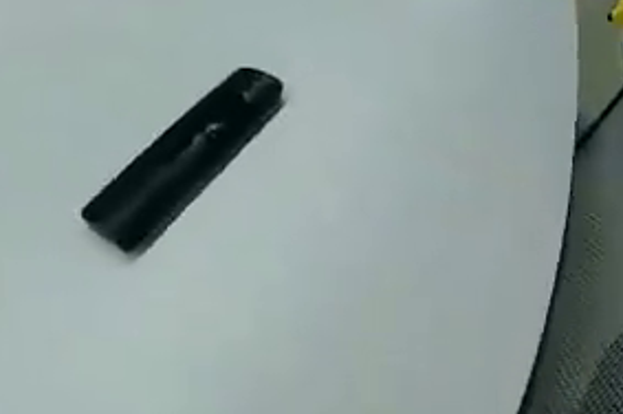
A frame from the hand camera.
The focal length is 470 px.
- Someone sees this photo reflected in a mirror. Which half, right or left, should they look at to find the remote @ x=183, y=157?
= right
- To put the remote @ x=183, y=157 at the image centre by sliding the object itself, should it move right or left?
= right
